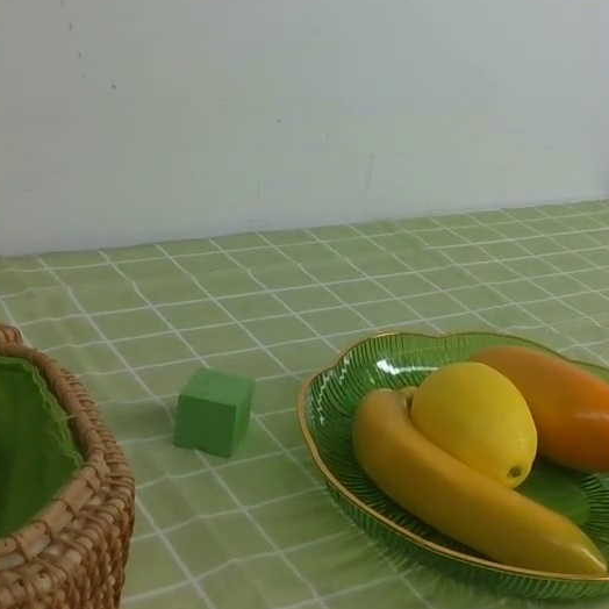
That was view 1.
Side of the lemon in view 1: right.
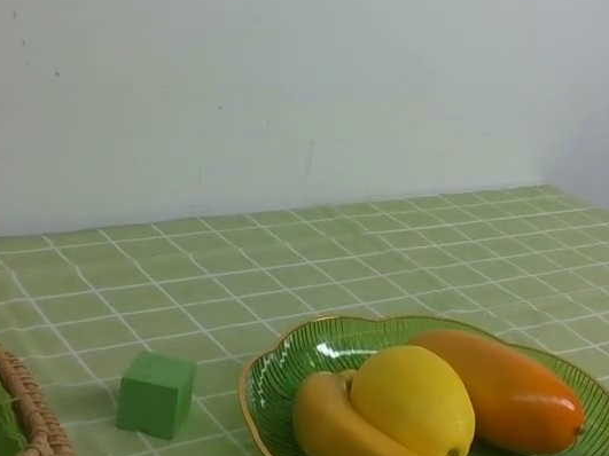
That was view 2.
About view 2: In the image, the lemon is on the right.
